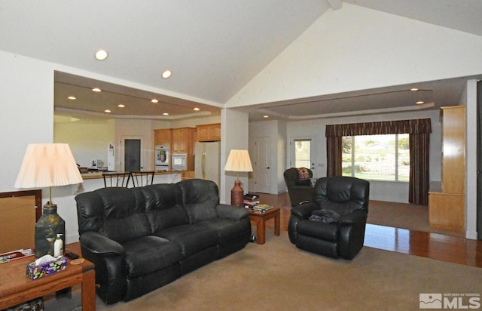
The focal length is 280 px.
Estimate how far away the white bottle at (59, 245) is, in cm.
212.5
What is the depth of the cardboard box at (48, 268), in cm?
195.3
